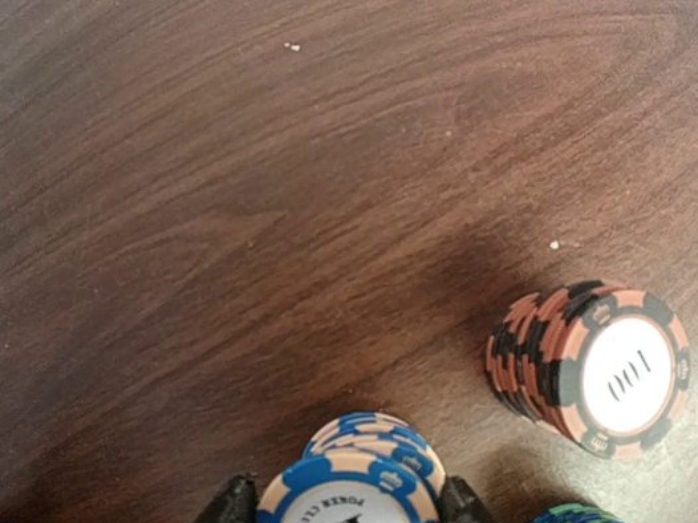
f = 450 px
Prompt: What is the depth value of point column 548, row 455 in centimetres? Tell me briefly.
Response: Its depth is about 12.2 centimeters.

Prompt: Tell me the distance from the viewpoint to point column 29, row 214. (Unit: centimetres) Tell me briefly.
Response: Maybe 13.6 centimeters.

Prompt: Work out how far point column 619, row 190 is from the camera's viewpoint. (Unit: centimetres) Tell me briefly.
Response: It's roughly 13.6 centimeters from the lens.

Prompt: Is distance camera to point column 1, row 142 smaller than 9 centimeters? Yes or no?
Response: No

